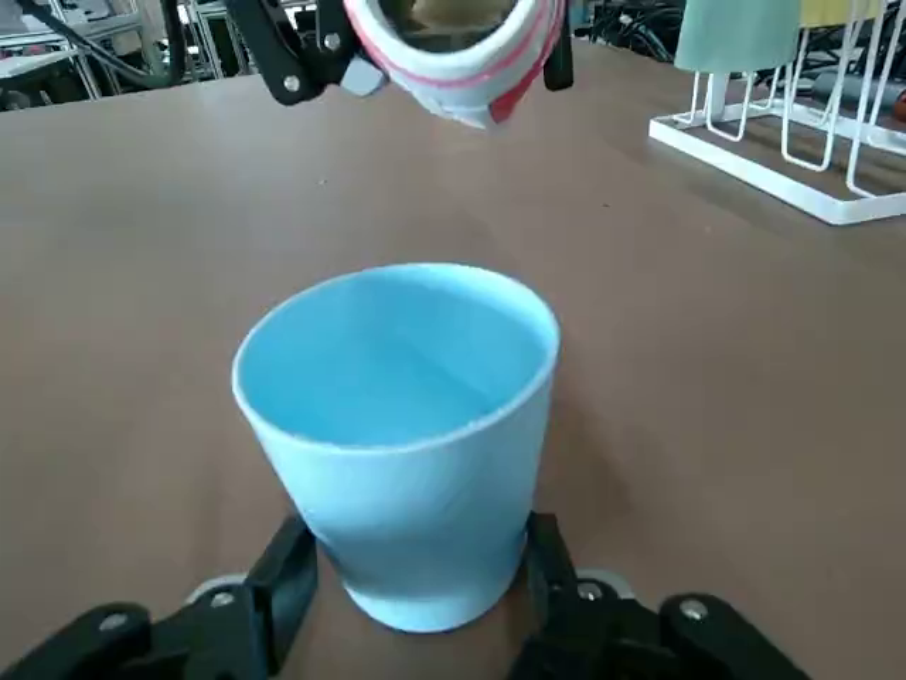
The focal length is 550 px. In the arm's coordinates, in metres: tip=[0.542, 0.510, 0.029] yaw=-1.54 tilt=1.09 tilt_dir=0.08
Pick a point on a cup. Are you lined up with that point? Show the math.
Cup: at (404, 427)
Where the gripper would land, going straight down: (434, 582)
Gap right in the image ≈ -0.007 m
Gap up in the image ≈ 0.033 m
Image right, in the arm's axes = (cos(yaw), sin(yaw)) = (cos(-1.54), sin(-1.54)) = (0.031, -1.000)
Image up, in the arm's axes = (-sin(yaw), cos(yaw)) = (1.000, 0.031)
Move = gap right × image right + gap up × image up = -0.007 × (0.031, -1.000) + 0.033 × (1.000, 0.031) = (0.033, 0.008) m
Target = tip + move = (0.542, 0.510) + (0.033, 0.008) = (0.575, 0.518) m
Distance to move = √(0.033² + 0.008²) = 0.034 m
Lined up (within 0.02 m)? 0.034 ≥ 0.02, so no
